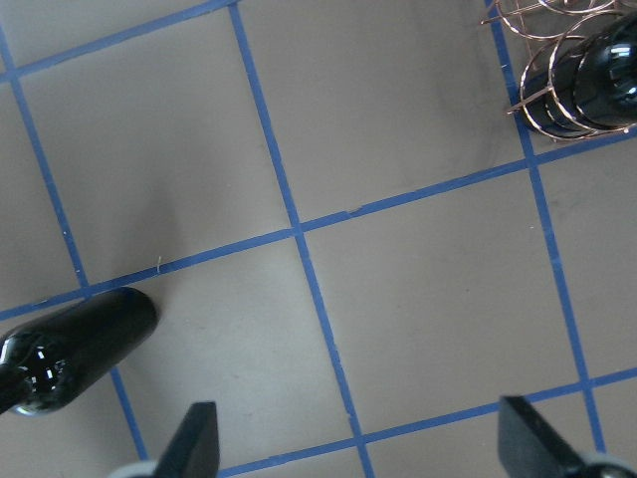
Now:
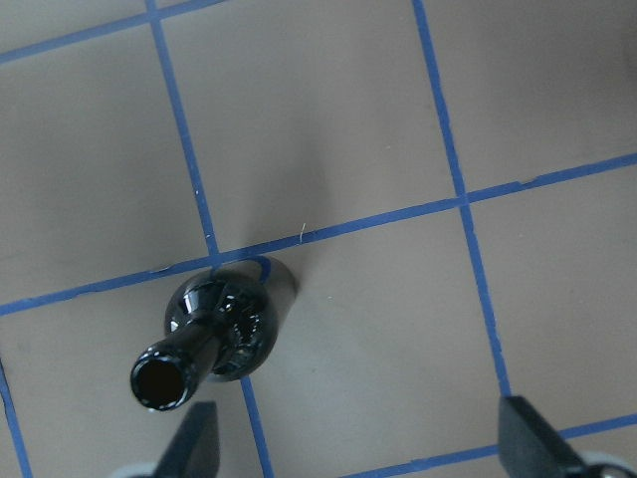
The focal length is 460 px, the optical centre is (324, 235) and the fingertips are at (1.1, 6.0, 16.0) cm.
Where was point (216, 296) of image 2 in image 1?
[27, 347]
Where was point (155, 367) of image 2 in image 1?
out of view
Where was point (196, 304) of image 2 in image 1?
[9, 354]
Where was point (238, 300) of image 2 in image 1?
[47, 349]
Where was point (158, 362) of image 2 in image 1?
out of view
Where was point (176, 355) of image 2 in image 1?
out of view
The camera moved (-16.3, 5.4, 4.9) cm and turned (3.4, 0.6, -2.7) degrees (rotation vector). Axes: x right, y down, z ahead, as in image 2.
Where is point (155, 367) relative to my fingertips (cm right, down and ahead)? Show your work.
Same point in image 1: out of view, so can't triangulate
Estimated depth ≈ 19.8 cm
Right of the camera = (x − centre x) × depth / focal length = (155 − 324) × 19.8 / 460 = -7.3 cm
Down from the camera = (y − centre y) × depth / focal length = (367 − 235) × 19.8 / 460 = 5.7 cm
Offset = (right, down, depth) − fingertips = (-7.3, 5.7, 19.8) − (1.1, 6.0, 16.0) = (-8.4, -0.3, 3.8) cm
If I closed now, would that point be between the fingertips? no
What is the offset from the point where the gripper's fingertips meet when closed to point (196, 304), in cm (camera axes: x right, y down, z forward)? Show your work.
Same point in image 1: (9, 354)
Lens distortion: small
Corrected for the turn = (9, 354) rotated by (-3.4, -0.6, 2.7) degrees = (-9, 369)
Shift in x = -9 − 196 = -205 px
Pixels from centre = -9 − 324 = -333 px
Depth = (focal length × move right − pixels from centre × move ahead) / shift = (460 × (-16.3) − (-333) × 4.9) / (-205) = (-7498 − (-1631.7)) / (-205) = -5866.3 / (-205) = 28.6 cm
Right of the camera = (x − centre x) × depth / focal length = (196 − 324) × 28.6 / 460 = -8.0 cm
Down from the camera = (y − centre y) × depth / focal length = (304 − 235) × 28.6 / 460 = 4.3 cm
Offset = (right, down, depth) − fingertips = (-8.0, 4.3, 28.6) − (1.1, 6.0, 16.0) = (-9.1, -1.7, 12.6) cm
If I closed now, would that point be between the fingertips? no
